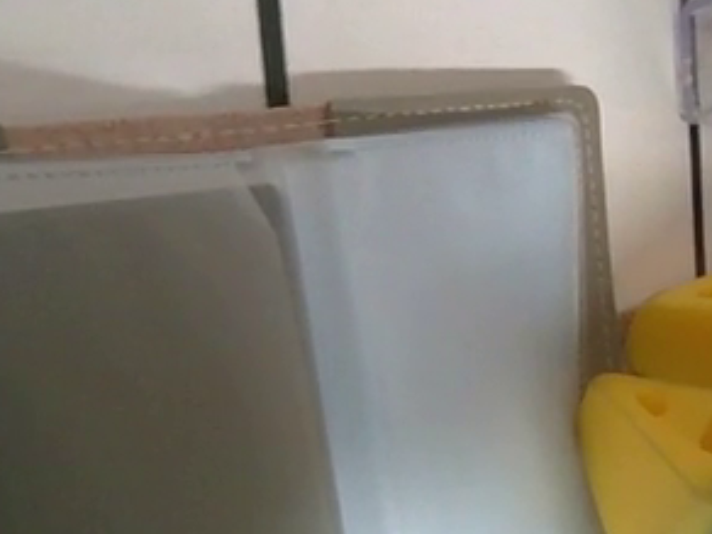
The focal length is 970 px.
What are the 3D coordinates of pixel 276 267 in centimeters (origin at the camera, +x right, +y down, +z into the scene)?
(-0.9, 0.0, 11.6)

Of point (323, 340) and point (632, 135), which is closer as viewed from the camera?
point (323, 340)

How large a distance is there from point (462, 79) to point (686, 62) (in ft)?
0.200

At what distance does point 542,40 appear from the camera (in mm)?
170

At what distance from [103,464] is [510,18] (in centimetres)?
10.6

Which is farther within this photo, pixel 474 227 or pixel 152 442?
pixel 474 227

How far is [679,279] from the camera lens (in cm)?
19.2

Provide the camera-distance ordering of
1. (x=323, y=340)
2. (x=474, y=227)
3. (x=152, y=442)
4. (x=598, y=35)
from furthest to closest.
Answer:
(x=598, y=35)
(x=474, y=227)
(x=323, y=340)
(x=152, y=442)

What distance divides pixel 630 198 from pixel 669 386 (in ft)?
0.148

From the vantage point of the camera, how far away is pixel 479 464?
0.142m

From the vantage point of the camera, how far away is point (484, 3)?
0.531 feet

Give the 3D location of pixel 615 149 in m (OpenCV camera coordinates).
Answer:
(0.049, -0.022, 0.181)

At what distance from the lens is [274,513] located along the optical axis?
0.110m

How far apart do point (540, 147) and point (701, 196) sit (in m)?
0.060

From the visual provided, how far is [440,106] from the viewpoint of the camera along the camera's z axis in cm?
15.5

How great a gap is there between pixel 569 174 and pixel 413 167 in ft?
0.123

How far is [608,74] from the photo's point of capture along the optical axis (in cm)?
18.0

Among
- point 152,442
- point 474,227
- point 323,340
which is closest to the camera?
point 152,442

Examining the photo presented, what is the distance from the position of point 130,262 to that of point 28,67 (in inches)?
1.30

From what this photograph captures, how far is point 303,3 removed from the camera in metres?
0.141

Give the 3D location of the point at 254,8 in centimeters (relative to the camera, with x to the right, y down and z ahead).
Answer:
(-1.3, -3.5, 13.6)

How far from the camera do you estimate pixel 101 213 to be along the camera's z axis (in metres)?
0.098

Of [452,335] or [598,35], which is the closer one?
[452,335]
